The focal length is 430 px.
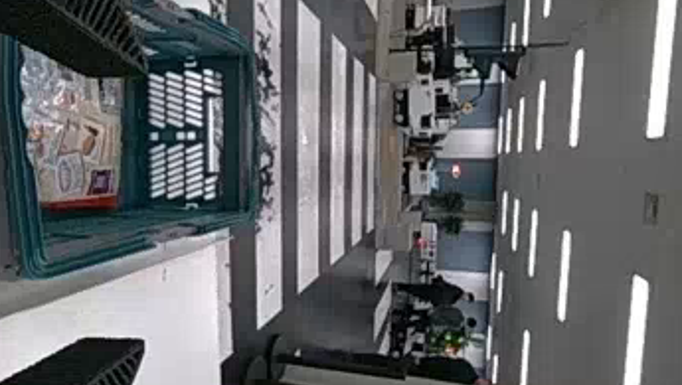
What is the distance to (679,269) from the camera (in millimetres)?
3202

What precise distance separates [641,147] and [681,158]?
72.6cm

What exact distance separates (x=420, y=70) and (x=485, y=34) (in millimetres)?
4618

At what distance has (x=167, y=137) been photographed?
1.693 feet

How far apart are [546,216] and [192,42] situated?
7.87 m

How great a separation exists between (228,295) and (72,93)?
203.9cm

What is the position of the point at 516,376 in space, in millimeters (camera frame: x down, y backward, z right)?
(3618, -8507, 3433)

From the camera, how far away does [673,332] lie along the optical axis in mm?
3219

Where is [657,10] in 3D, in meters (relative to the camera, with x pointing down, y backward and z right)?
(-1.526, -3.830, 2.643)

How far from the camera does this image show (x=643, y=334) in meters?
3.65

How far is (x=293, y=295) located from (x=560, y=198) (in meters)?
5.02

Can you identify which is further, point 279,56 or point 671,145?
point 671,145

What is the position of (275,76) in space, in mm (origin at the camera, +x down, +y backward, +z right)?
(-762, -2805, -432)

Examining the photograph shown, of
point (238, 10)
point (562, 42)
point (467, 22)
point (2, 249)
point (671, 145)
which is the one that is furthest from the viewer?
point (467, 22)

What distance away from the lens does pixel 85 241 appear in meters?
0.28

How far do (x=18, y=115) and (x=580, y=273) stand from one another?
6168 millimetres

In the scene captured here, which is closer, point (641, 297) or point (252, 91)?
point (252, 91)

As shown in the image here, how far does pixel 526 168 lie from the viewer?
30.136 feet

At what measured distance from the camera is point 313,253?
3699 millimetres

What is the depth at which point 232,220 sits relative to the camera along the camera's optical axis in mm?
446

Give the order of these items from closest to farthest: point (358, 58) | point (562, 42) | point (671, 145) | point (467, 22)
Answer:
point (671, 145), point (358, 58), point (562, 42), point (467, 22)

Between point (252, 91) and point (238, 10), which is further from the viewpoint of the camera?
point (238, 10)

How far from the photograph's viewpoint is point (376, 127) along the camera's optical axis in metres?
6.50
